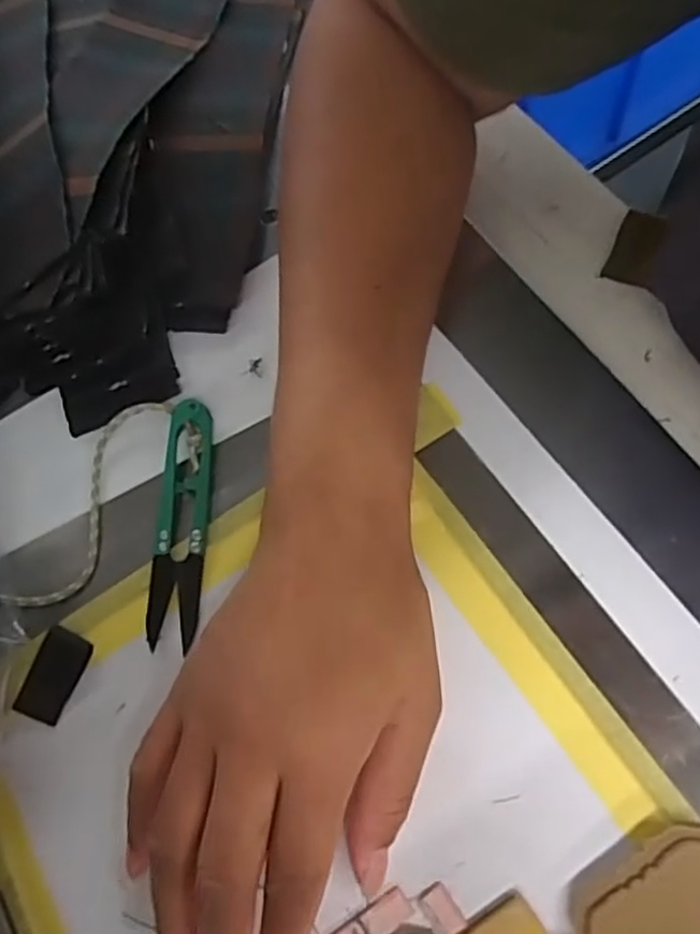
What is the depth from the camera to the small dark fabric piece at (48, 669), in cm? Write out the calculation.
Edges: (74, 632), (33, 719)
Real size parallel to the image plane ≈ 3.9 cm
Apparent size = √((74 − 33)² + (719 − 632)²) = 96 px
Focal length ≈ 710 px
Depth = focal length × real size / apparent size = 710 × 3.9 / 96 = 28.8 cm
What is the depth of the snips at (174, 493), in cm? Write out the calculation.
Edges: (182, 400), (155, 648)
Real size parallel to the image plane ≈ 10.6 cm
Apparent size = √((182 − 155)² + (648 − 400)²) = 249 px
Depth = focal length × real size / apparent size = 710 × 10.6 / 249 = 30.2 cm
